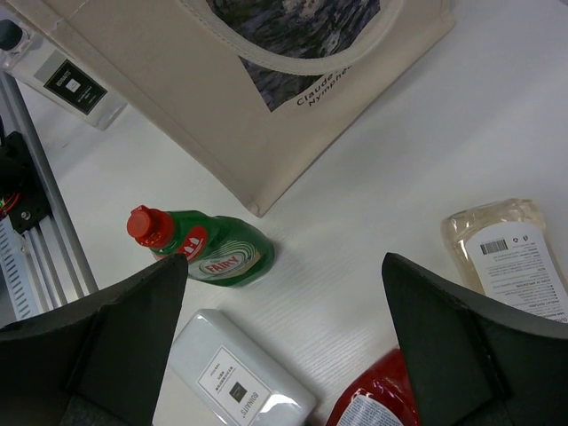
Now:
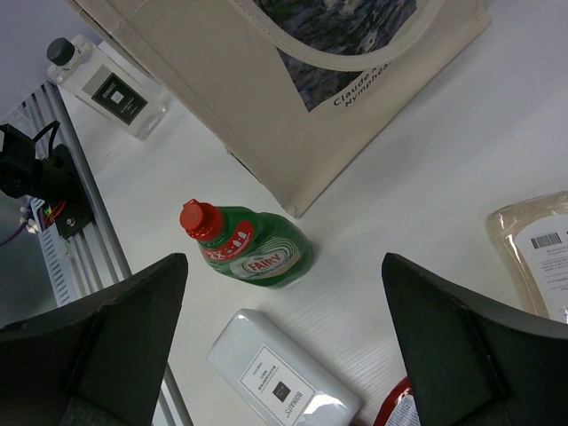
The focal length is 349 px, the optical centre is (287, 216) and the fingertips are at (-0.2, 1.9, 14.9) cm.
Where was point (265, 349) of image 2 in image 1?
[223, 350]
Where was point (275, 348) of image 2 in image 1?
[233, 349]
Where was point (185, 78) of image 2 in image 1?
[131, 80]
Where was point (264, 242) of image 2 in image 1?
[219, 246]
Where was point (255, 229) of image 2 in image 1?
[208, 234]
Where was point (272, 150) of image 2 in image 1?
[230, 151]
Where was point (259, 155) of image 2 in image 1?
[217, 157]
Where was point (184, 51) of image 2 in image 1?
[130, 53]
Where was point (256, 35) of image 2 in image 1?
[211, 38]
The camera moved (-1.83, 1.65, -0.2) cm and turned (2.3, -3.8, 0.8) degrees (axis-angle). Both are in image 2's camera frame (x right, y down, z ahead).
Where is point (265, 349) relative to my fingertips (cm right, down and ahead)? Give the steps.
Match in image 1: (223, 350)
Lens distortion: small
Without the rotation = (223, 350) rotated by (-2.3, 3.8, -0.8) degrees = (248, 366)
Disparity in x = 248 - 265 = -17 px
Pixels from centre = 248 - 287 = -39 px
Depth = (focal length * move right - pixels from centre * move ahead) / disparity = (349 * (-1.83) - (-39) * (-0.2)) / (-17) = (-638.67 - 7.8) / (-17) = -646.47 / (-17) = 38.0 cm
Right of the camera = (x - centre x) * depth / focal length = (265 - 287) * 38.0 / 349 = -2.4 cm
Down from the camera = (y - centre y) * depth / focal length = (349 - 216) * 38.0 / 349 = 14.5 cm
From the fingertips = (right, down, depth) - fingertips = (-2.4, 14.5, 38.0) - (-0.2, 1.9, 14.9) = (-2.2, 12.6, 23.1) cm
Would closing now pinch that exact spot? no
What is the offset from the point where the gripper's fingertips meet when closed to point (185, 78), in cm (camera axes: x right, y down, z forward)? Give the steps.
Match in image 1: (131, 80)
Lens distortion: small
Without the rotation = (131, 80) rotated by (-2.3, 3.8, -0.8) degrees = (158, 101)
Disparity in x = 158 - 185 = -27 px
Pixels from centre = 158 - 287 = -129 px
Depth = (focal length * move right - pixels from centre * move ahead) / disparity = (349 * (-1.83) - (-129) * (-0.2)) / (-27) = (-638.67 - 25.8) / (-27) = -664.47 / (-27) = 24.6 cm
Right of the camera = (x - centre x) * depth / focal length = (185 - 287) * 24.6 / 349 = -7.2 cm
Down from the camera = (y - centre y) * depth / focal length = (78 - 216) * 24.6 / 349 = -9.7 cm
From the fingertips = (right, down, depth) - fingertips = (-7.2, -9.7, 24.6) - (-0.2, 1.9, 14.9) = (-7.0, -11.6, 9.7) cm
Would closing now pinch that exact spot? no
